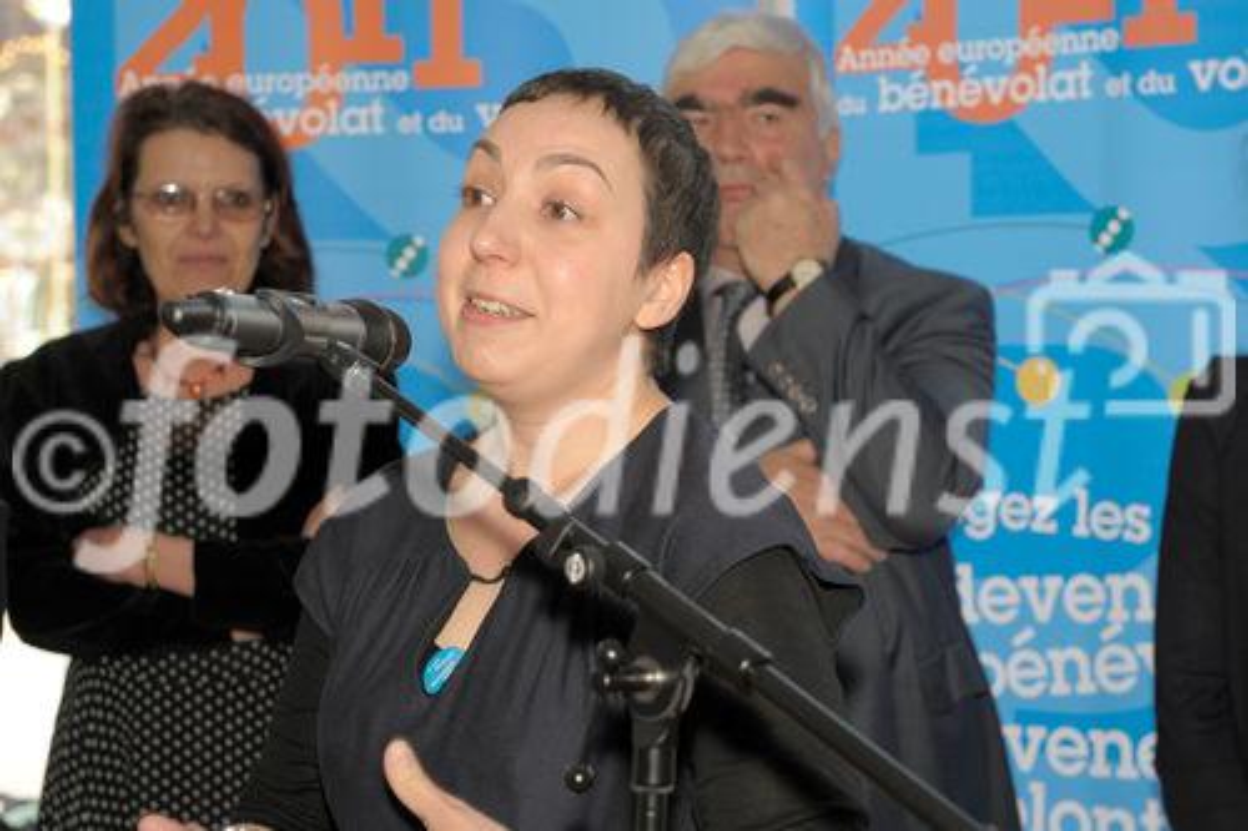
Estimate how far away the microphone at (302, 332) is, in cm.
213.2
